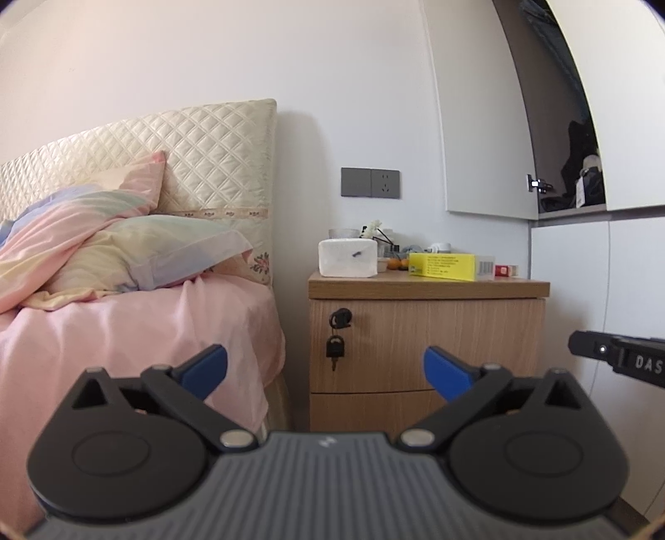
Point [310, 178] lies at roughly 86.5 cm from the camera.
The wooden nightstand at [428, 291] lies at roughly 42.5 cm from the camera.
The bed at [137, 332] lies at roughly 21.9 cm from the camera.
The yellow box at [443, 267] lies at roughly 48.5 cm from the camera.
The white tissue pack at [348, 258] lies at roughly 47.3 cm from the camera.
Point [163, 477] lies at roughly 4.2 cm from the camera.
